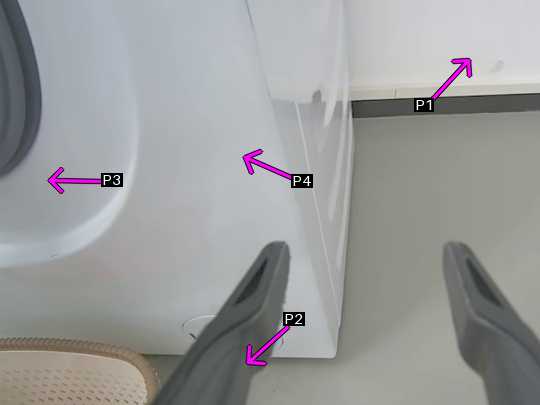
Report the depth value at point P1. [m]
Roughly 0.747 m from the viewpoint.
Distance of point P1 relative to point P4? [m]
approx 0.687 m
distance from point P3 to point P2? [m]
It comes to 0.324 m.
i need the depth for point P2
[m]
Its depth is about 0.082 m.
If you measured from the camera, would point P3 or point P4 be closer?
I'd say point P4.
